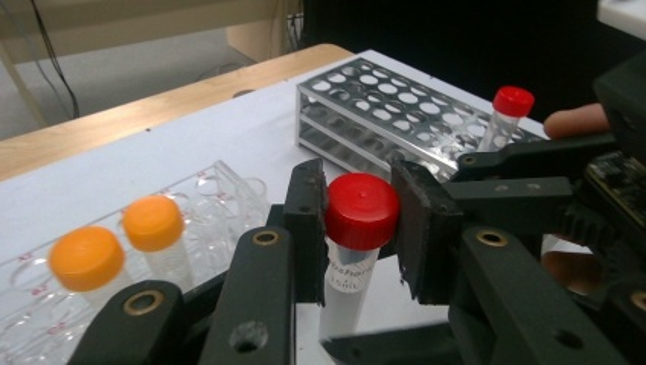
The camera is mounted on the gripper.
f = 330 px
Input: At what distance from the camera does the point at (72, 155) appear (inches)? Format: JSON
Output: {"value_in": 13.8}
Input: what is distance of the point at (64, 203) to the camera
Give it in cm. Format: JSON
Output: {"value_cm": 28.0}
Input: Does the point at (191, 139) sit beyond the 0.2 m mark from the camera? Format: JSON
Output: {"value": true}
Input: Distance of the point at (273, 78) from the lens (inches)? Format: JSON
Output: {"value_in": 20.3}
